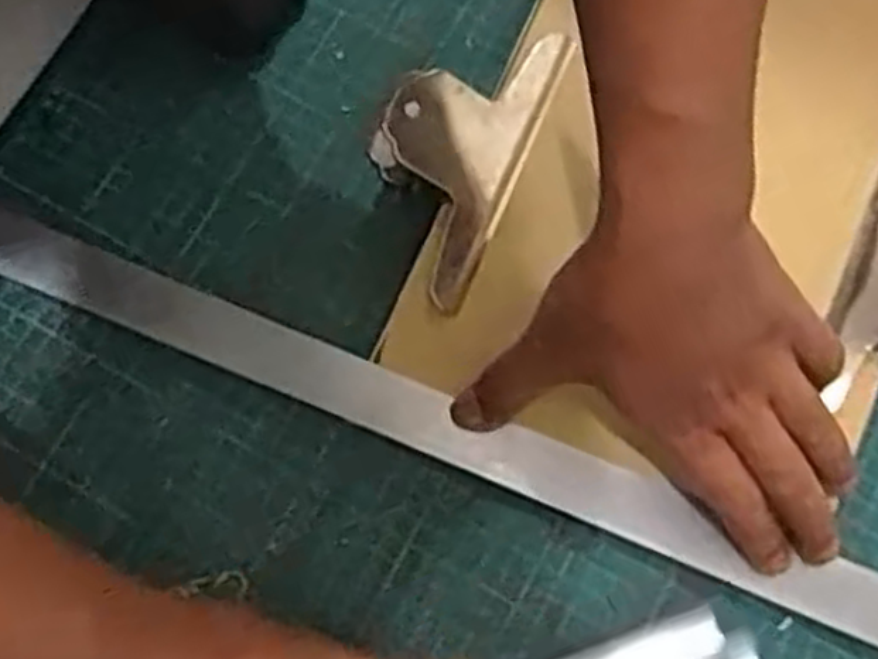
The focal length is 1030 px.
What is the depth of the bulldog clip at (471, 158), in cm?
46.1
